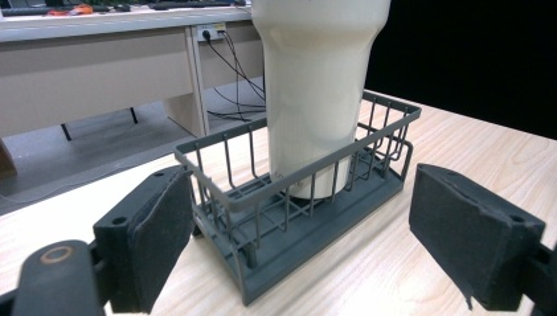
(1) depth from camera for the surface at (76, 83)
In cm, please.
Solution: I'd estimate 124 centimetres.
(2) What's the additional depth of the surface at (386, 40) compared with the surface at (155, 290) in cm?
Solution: I'd say 83 centimetres.
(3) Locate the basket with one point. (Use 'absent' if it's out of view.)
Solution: (308, 228)
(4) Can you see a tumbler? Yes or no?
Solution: yes
